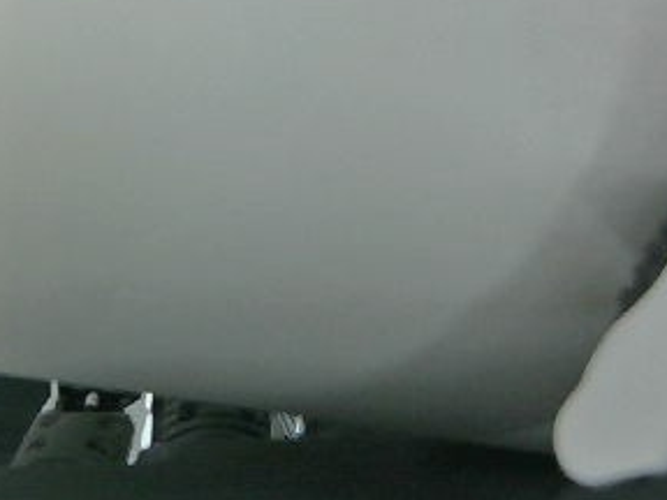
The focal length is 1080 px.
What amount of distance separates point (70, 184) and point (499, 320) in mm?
49

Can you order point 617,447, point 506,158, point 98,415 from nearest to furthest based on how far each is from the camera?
point 617,447 → point 506,158 → point 98,415

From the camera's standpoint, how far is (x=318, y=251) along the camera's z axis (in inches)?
4.60

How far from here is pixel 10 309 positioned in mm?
129

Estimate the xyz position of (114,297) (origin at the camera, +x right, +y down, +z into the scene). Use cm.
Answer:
(-2.5, 0.6, 12.4)

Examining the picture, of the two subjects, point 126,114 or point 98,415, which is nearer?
point 126,114

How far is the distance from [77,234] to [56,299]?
0.01 metres

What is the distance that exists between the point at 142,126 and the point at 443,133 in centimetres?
3.2

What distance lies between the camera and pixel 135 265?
12.1 cm

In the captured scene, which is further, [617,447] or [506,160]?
[506,160]

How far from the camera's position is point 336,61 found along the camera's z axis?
114mm

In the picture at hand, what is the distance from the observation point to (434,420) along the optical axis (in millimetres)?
132

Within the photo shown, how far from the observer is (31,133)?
0.12 m

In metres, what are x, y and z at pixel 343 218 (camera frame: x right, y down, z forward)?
(0.001, -0.003, 0.115)

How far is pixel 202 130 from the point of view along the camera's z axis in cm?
11.5

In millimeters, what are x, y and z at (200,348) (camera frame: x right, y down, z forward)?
(-16, 12, 127)

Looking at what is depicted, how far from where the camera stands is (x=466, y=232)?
0.12m

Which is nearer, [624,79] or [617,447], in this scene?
[617,447]

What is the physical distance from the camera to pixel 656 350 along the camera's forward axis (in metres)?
0.09

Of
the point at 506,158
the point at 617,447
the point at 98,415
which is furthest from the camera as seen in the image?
the point at 98,415

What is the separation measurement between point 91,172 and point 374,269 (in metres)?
0.03
